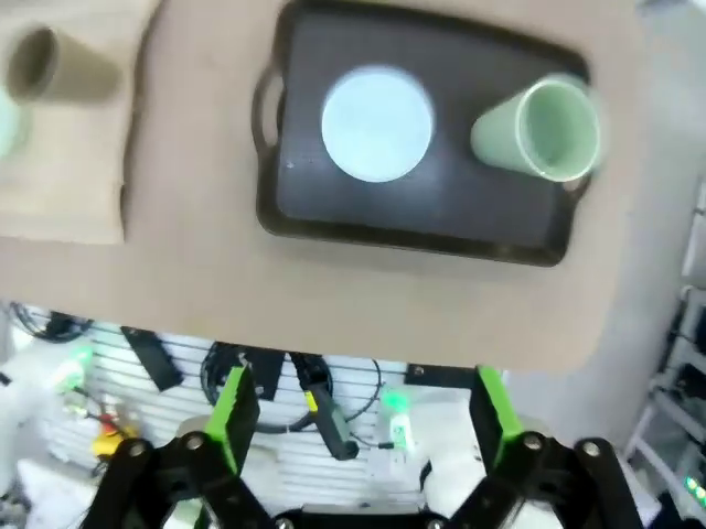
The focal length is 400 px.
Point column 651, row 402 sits 1.69 metres from the camera.
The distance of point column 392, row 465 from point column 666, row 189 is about 1.66 metres.
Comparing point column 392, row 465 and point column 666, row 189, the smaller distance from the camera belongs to point column 392, row 465.
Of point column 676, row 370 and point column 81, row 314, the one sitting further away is point column 676, row 370.
